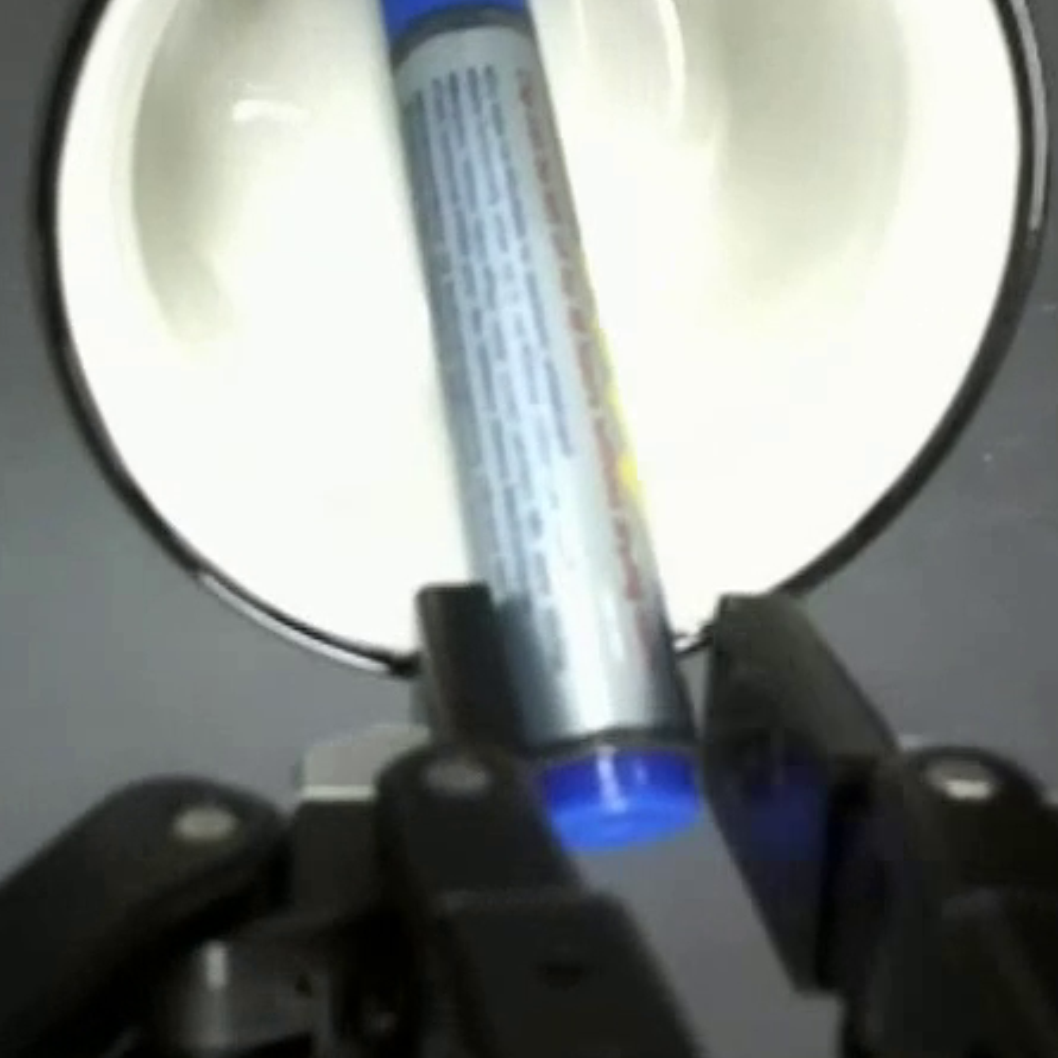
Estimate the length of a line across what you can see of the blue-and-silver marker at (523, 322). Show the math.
True span ~ 1.7 cm
Edges: (434, 343), (592, 307)
Apparent span = sqrt((592 - 434)**2 + (343 - 307)**2) = 162 px
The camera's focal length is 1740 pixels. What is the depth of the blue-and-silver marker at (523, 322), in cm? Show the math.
Distance from the camera = focal length * true span / apparent span = 1740 * 1.7 / 162 = 18.3 cm
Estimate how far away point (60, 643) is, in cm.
28.1
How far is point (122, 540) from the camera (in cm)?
27.5
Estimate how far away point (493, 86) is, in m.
0.19
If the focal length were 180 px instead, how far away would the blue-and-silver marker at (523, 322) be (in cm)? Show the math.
Distance from the camera = focal length * true span / apparent span = 180 * 1.7 / 162 = 1.9 cm
